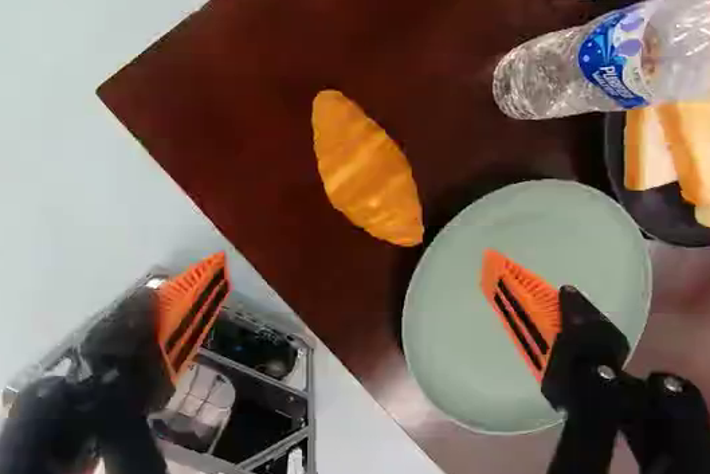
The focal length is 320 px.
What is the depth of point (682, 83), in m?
0.158
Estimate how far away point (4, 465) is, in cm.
8.0
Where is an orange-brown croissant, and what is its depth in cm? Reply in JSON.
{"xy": [367, 169], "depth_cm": 23.6}
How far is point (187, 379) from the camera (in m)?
0.652
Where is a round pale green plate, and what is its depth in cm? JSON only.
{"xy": [584, 249], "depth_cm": 31.5}
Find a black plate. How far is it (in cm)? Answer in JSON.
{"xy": [663, 214], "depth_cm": 32.2}
